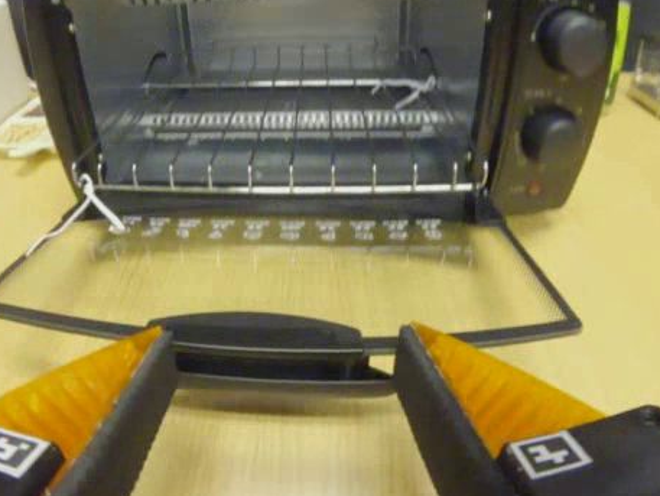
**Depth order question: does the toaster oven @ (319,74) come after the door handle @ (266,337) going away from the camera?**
Yes.

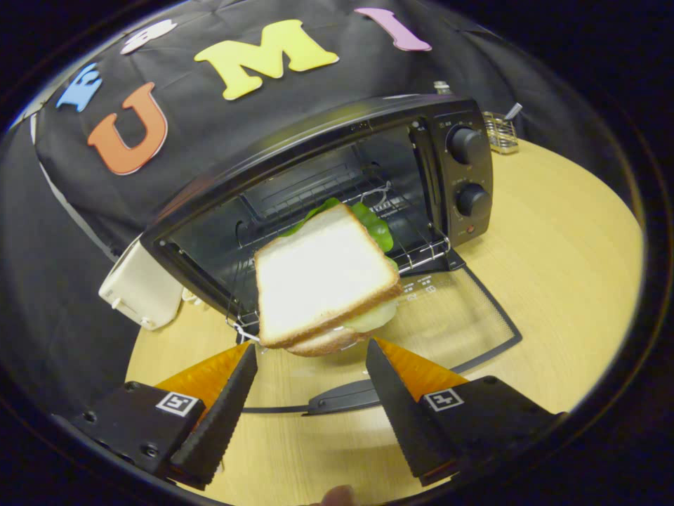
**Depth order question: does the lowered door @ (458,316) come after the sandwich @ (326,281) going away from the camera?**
Yes.

